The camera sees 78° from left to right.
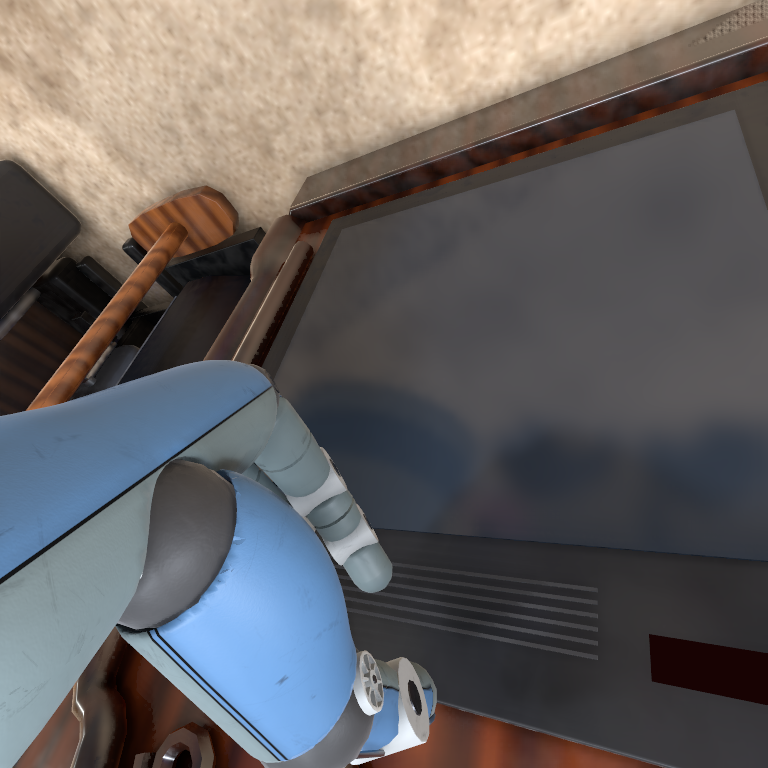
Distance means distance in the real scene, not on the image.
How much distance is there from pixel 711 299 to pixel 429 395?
0.226 metres

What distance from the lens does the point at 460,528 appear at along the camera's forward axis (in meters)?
0.333

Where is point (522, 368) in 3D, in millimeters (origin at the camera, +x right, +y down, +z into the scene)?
(115, -13, 392)

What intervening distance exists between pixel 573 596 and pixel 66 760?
425 millimetres

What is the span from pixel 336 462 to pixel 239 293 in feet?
2.246

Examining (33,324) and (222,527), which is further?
(33,324)

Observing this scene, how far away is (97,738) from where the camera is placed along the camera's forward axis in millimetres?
351

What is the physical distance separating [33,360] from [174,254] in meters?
0.645

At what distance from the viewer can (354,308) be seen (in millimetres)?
559

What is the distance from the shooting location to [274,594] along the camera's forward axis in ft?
0.367

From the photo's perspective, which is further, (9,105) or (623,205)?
(9,105)

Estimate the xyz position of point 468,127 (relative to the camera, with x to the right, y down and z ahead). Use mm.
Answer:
(119, -361, 663)

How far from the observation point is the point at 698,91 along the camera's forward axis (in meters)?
0.522

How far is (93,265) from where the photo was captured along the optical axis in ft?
3.890

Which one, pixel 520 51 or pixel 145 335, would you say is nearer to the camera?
pixel 520 51

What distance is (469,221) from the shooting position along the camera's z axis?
1.823 ft

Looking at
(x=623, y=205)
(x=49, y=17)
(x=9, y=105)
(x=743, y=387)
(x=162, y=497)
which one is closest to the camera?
(x=162, y=497)

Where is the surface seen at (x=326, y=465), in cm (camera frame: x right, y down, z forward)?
(-2.9, 4.1, 23.8)

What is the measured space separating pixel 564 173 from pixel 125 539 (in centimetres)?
56.8

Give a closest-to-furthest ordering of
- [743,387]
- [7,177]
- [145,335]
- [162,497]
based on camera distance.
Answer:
[162,497] < [743,387] < [7,177] < [145,335]

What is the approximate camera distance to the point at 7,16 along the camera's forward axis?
742mm

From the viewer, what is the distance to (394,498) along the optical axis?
0.374 metres

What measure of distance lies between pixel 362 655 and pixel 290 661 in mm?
35
